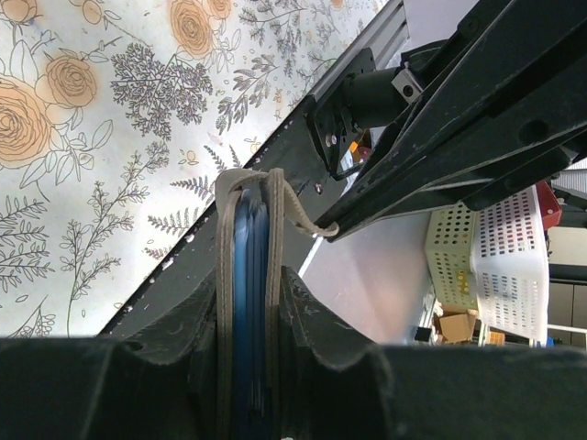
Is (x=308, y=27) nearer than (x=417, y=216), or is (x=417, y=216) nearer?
(x=308, y=27)

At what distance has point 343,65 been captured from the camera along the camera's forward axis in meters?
0.477

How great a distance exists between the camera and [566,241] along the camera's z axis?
5194 millimetres

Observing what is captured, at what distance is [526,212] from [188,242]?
63.8cm

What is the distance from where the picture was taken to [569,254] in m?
5.162

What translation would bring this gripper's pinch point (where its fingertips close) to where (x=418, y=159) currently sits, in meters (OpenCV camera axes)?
(0.061, -0.043, 0.002)

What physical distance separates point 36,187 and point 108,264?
5.7 cm

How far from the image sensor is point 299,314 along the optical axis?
9.2 cm

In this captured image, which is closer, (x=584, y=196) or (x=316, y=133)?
(x=316, y=133)

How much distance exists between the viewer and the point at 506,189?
183 mm

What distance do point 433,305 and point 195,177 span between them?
0.716 metres

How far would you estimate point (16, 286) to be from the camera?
0.175m

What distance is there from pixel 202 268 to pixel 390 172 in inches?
6.74

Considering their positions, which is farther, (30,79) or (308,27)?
(308,27)

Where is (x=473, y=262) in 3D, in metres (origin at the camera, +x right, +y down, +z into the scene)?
(0.313, 0.075, 0.713)

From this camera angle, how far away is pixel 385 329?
603mm

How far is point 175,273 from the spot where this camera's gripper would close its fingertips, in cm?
12.8

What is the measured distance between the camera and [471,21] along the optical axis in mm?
161

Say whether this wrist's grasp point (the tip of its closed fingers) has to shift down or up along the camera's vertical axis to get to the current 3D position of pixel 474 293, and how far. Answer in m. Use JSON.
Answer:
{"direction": "down", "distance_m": 0.121}

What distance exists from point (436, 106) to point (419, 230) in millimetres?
637

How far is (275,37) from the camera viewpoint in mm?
359

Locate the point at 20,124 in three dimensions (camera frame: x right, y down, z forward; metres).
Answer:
(-0.130, -0.046, 0.176)

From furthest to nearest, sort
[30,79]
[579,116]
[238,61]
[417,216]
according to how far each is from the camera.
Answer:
[417,216]
[238,61]
[30,79]
[579,116]

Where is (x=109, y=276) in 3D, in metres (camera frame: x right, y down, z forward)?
(-0.105, 0.032, 0.217)

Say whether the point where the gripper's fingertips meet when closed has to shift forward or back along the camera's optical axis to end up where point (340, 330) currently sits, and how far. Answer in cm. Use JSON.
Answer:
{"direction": "back", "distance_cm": 6.5}

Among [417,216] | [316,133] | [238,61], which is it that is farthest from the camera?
[417,216]
